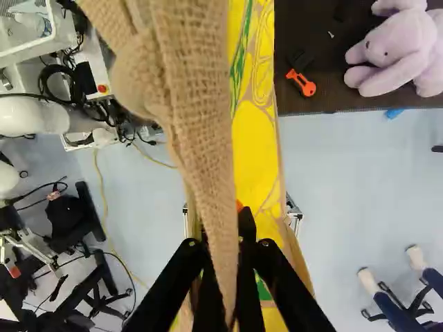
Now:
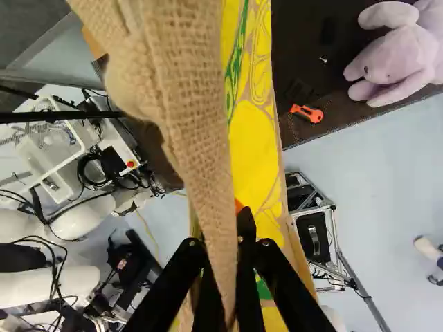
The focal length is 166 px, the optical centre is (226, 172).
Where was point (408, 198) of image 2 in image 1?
[363, 227]
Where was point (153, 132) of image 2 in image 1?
hidden
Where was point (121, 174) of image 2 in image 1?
[88, 98]
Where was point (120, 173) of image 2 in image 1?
[87, 97]
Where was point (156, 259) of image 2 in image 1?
[100, 222]
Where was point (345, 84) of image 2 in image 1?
[343, 66]
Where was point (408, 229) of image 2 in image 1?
[356, 257]
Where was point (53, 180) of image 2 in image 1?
[9, 75]
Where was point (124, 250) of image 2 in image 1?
[67, 201]
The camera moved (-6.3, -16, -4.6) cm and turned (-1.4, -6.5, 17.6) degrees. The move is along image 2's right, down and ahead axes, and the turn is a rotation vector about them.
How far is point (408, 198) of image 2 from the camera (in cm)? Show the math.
In image 1: (363, 227)
Lens distortion: too large to triangulate
Depth ≈ 118.8 cm
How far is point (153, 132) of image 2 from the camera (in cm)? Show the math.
In image 1: hidden, so can't triangulate
Depth ≈ 58.4 cm
